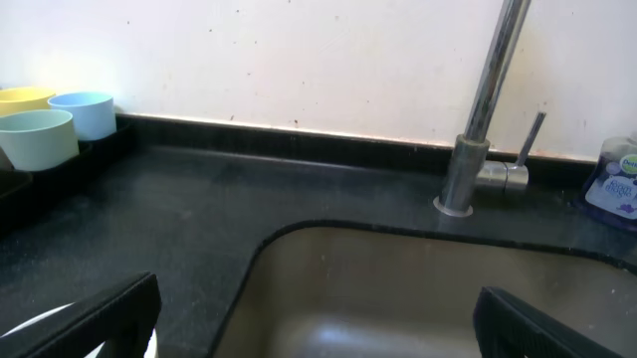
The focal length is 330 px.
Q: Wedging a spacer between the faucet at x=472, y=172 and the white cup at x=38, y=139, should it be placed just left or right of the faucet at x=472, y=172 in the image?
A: left
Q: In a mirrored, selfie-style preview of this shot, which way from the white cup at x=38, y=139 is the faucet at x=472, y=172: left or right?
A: left
